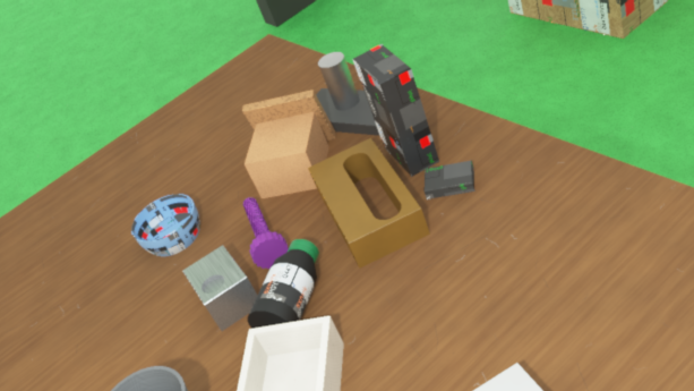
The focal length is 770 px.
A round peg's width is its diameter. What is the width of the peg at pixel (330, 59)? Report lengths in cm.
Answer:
3.2
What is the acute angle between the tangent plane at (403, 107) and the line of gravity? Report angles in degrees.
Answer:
0
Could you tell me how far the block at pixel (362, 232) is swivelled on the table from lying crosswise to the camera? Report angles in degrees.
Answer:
71
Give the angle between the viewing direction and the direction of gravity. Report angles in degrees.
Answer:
52
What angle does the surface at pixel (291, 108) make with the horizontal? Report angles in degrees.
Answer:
77
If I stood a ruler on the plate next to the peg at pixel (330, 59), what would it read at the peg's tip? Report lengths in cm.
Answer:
6.3
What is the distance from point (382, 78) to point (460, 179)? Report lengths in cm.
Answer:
13.0
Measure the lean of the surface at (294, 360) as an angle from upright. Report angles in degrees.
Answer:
90
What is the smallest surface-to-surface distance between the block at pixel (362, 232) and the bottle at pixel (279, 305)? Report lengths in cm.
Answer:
2.8
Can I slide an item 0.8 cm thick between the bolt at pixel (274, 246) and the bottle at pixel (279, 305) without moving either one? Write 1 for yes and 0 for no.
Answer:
1
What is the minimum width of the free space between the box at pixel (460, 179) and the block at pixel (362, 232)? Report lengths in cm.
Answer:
1.8
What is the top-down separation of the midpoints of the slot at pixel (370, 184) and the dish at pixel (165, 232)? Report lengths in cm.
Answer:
24.9
